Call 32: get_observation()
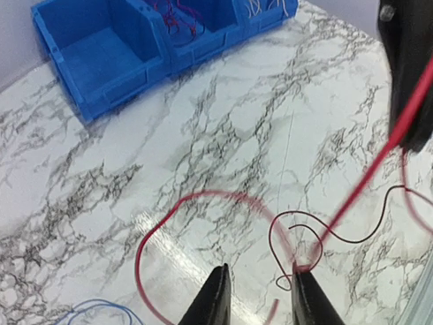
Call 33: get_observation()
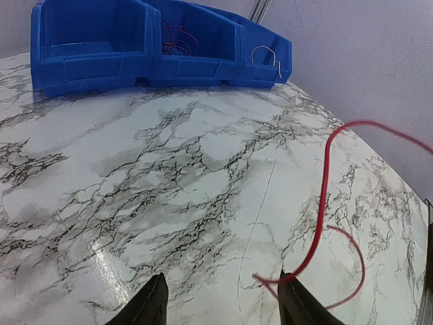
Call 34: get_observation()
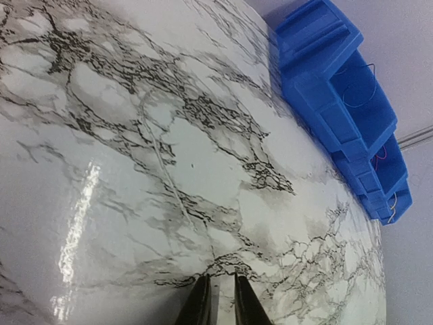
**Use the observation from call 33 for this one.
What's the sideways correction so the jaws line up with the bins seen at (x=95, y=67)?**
15.0 cm to the left

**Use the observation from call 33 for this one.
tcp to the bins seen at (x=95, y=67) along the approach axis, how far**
About 19.1 cm

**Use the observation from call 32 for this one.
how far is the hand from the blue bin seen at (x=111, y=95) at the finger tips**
About 36.6 cm

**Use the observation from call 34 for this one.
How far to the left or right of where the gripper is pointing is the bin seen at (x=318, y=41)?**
10.9 cm to the right

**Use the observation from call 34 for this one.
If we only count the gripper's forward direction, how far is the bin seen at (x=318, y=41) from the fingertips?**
About 19.3 cm

